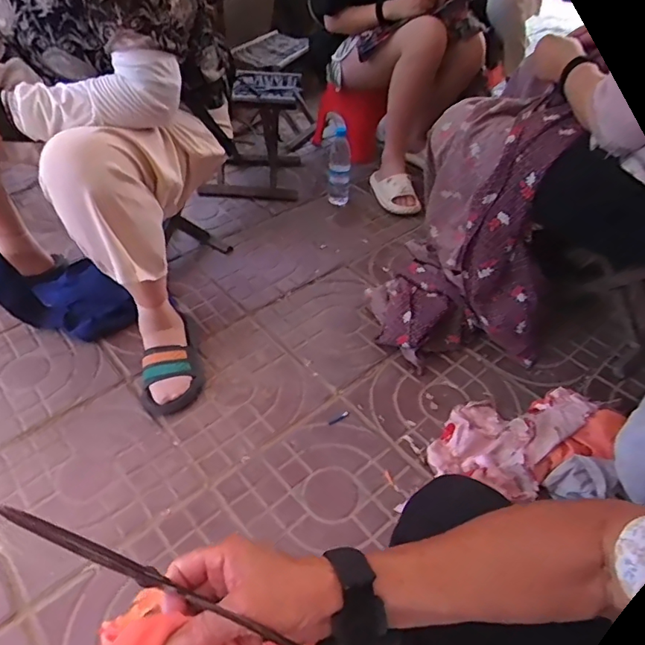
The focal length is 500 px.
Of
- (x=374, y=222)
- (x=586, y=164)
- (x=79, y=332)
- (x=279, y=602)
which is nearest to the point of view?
(x=279, y=602)

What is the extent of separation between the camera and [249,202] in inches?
61.50

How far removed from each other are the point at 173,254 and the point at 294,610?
48.77 inches

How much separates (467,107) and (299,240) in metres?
0.632

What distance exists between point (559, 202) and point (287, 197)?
0.880 m

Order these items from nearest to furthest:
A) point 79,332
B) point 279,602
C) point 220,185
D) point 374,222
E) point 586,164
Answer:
1. point 279,602
2. point 586,164
3. point 79,332
4. point 374,222
5. point 220,185

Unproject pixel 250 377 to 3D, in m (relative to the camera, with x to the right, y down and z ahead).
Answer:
(-0.157, 0.120, 1.101)

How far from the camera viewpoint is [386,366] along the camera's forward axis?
109.4 centimetres

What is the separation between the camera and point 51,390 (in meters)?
1.059

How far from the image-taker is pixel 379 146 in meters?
1.734

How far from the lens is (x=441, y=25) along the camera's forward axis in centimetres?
111.0

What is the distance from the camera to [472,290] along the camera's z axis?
1052 mm

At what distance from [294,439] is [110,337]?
0.514 metres

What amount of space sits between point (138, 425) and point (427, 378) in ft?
1.966

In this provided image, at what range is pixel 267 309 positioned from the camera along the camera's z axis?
1.236 m

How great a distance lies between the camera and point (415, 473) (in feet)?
2.964

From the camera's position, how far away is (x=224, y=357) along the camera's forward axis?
113.9 cm

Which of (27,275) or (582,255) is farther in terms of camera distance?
(27,275)

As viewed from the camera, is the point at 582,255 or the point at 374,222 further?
the point at 374,222

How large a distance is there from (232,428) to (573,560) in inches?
29.00

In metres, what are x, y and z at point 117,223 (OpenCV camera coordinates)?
(-0.321, -0.156, 0.787)

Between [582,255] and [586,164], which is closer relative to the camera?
[586,164]

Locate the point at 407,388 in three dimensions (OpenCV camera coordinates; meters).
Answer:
(0.174, 0.136, 1.038)
